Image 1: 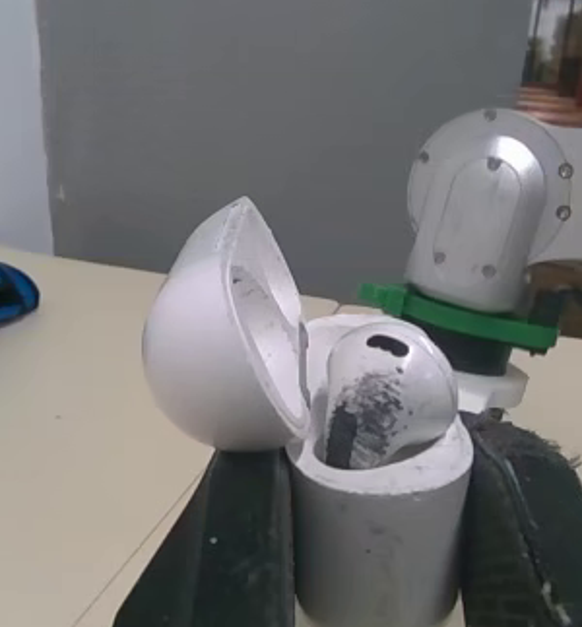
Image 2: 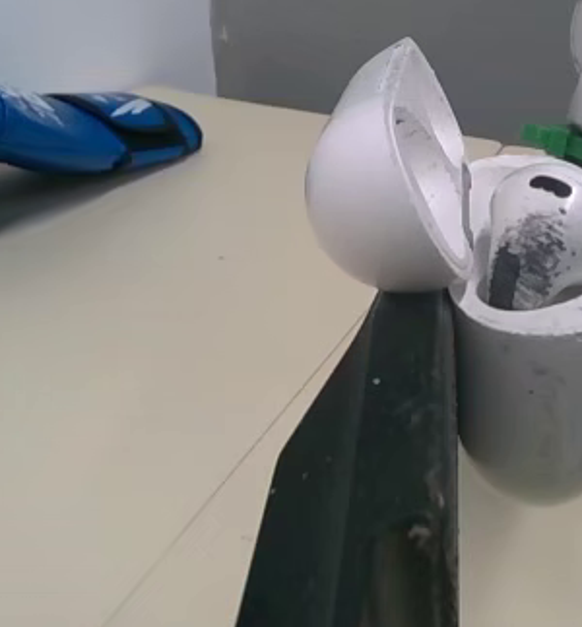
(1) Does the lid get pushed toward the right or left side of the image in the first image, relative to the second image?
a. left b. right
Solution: a.
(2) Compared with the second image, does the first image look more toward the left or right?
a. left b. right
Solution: b.
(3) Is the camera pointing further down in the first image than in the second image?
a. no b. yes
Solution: a.
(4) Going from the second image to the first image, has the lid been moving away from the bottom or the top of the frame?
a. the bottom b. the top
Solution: b.
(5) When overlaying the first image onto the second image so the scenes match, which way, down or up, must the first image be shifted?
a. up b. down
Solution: a.
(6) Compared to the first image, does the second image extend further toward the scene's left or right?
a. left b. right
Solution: a.
